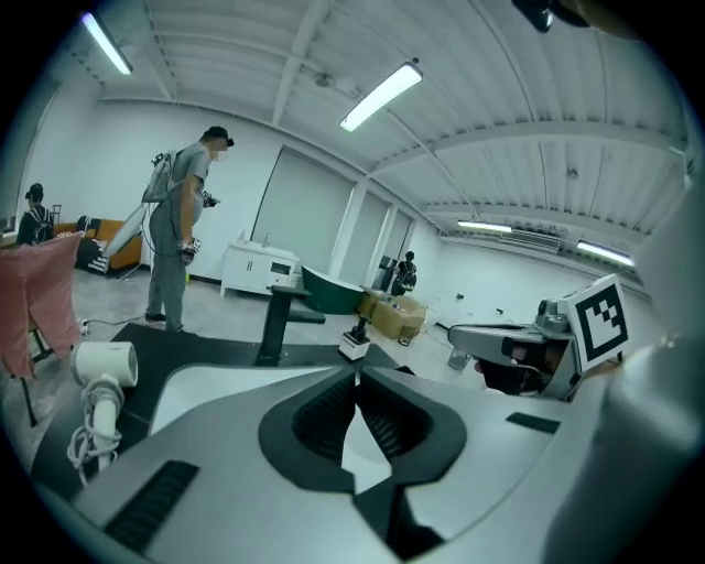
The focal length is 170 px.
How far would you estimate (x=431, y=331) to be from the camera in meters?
3.761

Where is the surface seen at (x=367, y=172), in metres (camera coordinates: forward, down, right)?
(2.895, -2.198, 0.206)

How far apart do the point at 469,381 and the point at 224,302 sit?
11.706ft

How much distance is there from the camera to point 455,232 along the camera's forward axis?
14.537 ft

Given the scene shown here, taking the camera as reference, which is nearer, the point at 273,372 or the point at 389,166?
the point at 273,372

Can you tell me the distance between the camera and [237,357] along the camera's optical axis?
33.9cm

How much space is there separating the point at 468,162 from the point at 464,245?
2939mm

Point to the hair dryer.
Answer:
(105, 369)

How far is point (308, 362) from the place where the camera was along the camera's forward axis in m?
0.425

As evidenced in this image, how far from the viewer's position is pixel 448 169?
7.053 ft

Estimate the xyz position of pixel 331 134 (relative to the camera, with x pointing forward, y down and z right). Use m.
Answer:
(2.229, -2.521, -0.433)

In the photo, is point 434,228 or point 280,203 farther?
point 434,228

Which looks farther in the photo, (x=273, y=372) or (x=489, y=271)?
(x=489, y=271)

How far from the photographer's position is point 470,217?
3273 millimetres

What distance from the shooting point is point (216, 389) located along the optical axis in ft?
0.859

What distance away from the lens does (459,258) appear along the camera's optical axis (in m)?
4.333

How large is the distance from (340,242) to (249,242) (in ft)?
5.555

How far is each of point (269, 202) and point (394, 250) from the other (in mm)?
3116
